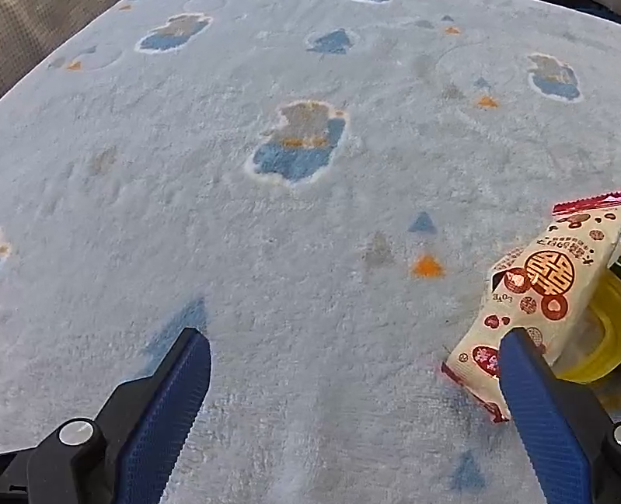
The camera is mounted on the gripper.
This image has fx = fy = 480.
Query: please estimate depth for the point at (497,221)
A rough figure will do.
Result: About 0.25 m from the camera.
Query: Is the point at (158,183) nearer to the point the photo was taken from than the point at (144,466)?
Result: no
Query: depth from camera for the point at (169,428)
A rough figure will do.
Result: The point at (169,428) sits about 0.09 m away.
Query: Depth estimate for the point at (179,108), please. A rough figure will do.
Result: Looks like 0.31 m.
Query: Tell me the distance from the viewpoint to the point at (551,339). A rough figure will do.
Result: Estimated at 0.16 m.
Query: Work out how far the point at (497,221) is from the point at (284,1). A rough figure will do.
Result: About 0.34 m.
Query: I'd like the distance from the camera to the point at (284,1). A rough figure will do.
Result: I'd say 0.44 m.
